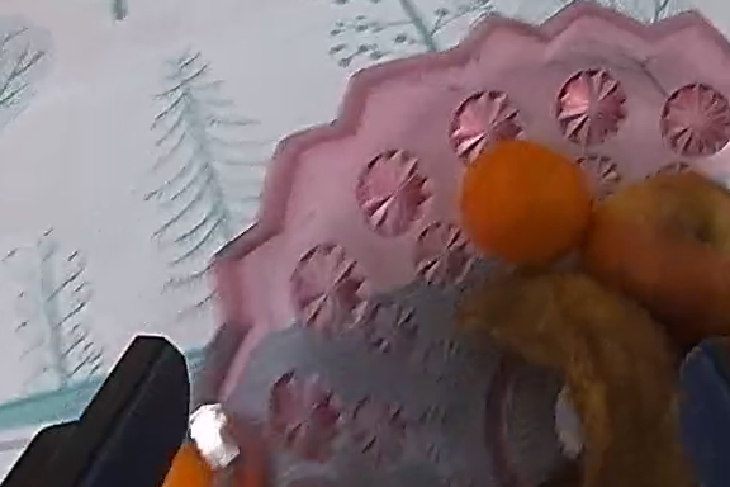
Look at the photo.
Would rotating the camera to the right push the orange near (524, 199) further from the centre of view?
No
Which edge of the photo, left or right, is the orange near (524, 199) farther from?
Left
